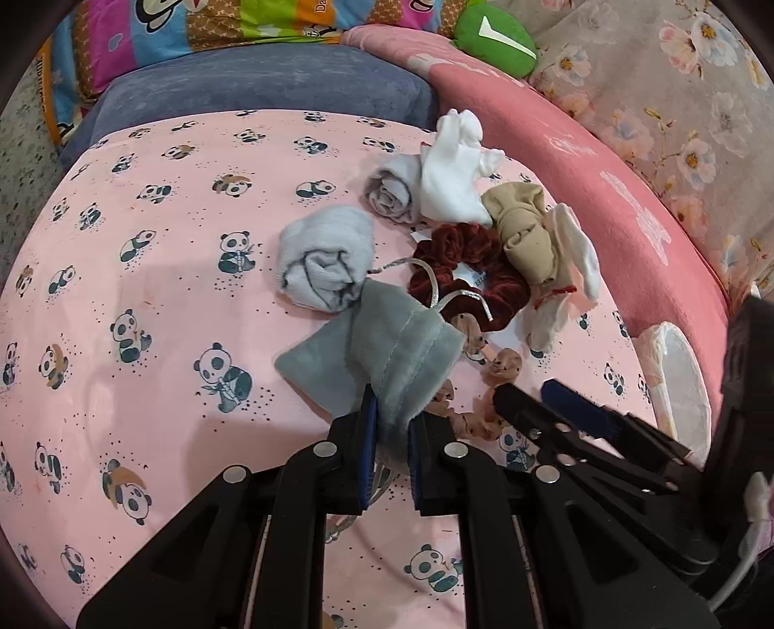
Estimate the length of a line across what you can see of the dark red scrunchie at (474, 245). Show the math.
Real size ≈ 7.6 cm
Edges: (440, 226), (502, 328)
Apparent size = √((502 − 440)² + (328 − 226)²) = 119 px
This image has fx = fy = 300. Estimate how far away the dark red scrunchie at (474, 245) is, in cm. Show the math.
Distance = focal length × real size / apparent size = 300 × 7.6 / 119 = 19.2 cm
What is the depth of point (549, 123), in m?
0.491
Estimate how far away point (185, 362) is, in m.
0.129
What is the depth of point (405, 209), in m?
0.207
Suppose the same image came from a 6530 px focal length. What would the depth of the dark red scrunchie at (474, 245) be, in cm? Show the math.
Distance = focal length × real size / apparent size = 6530 × 7.6 / 119 = 417.0 cm
